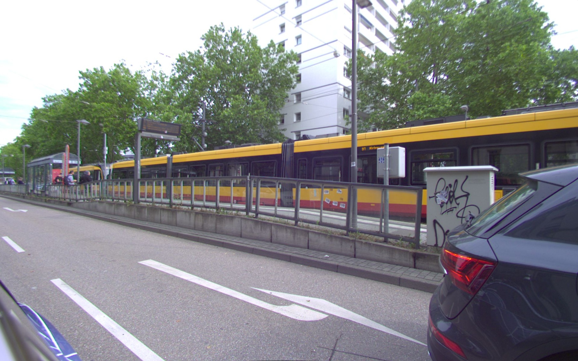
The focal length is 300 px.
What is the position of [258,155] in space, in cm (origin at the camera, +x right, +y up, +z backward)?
(-131, 120, -1529)

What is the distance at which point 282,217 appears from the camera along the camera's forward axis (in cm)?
637

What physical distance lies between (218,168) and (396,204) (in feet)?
45.3

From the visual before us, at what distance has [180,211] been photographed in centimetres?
897

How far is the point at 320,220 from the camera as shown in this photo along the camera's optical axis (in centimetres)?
672

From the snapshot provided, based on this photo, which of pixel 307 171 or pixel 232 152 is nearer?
pixel 307 171

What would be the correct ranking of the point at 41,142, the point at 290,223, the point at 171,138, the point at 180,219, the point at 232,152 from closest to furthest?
1. the point at 290,223
2. the point at 180,219
3. the point at 171,138
4. the point at 232,152
5. the point at 41,142

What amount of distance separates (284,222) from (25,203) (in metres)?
25.5

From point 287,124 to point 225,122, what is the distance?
1265 centimetres

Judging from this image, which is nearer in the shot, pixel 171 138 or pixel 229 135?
pixel 171 138

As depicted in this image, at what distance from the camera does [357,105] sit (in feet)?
18.0

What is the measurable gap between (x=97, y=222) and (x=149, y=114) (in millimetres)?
32330

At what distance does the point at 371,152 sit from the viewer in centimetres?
1128

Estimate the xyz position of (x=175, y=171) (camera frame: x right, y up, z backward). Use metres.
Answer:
(-7.64, 0.54, -21.04)

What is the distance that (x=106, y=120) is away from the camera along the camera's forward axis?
38342mm

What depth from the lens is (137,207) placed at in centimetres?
1091

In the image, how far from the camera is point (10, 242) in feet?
25.5

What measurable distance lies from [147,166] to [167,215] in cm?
1592

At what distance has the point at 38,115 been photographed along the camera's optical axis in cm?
4901

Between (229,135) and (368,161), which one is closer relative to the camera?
(368,161)

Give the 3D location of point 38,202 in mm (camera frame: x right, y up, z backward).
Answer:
(-17895, -1585, -21874)

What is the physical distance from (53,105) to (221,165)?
5063 centimetres

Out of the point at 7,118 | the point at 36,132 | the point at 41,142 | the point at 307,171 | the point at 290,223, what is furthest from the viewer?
the point at 36,132
